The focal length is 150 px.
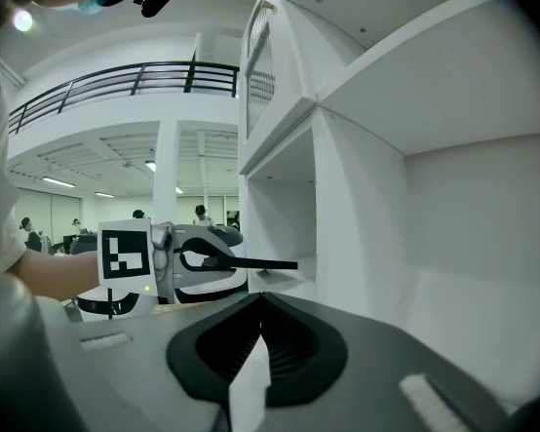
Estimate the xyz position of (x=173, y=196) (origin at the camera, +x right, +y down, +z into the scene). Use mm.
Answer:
(-1229, -260, 1664)

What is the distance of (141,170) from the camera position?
313.5cm

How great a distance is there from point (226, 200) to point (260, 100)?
14.924ft

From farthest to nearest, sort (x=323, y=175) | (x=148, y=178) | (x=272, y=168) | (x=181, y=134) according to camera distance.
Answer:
(x=148, y=178) → (x=181, y=134) → (x=272, y=168) → (x=323, y=175)

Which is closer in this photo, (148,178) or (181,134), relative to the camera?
(181,134)

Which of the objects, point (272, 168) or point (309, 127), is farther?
point (272, 168)

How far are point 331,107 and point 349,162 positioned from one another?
67 millimetres

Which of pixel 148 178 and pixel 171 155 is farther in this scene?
pixel 148 178

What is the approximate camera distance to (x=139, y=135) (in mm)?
2012

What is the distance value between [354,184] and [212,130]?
7.921 ft

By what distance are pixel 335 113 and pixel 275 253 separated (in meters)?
0.36

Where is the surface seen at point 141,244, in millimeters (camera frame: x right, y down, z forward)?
(-151, 32, 139)

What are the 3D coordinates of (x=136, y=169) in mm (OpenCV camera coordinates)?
(-3586, -1322, 3083)

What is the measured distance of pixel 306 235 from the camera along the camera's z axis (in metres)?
0.45

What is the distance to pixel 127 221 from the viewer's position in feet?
0.43

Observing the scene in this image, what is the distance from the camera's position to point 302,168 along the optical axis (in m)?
0.32

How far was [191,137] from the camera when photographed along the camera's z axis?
2.29 meters

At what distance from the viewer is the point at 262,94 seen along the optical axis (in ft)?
0.86

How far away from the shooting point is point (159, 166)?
1560mm

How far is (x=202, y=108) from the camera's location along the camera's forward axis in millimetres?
1710

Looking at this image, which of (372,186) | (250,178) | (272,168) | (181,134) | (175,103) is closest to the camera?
(372,186)

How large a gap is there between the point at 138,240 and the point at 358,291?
0.892 feet

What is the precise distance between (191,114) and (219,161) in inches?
66.70
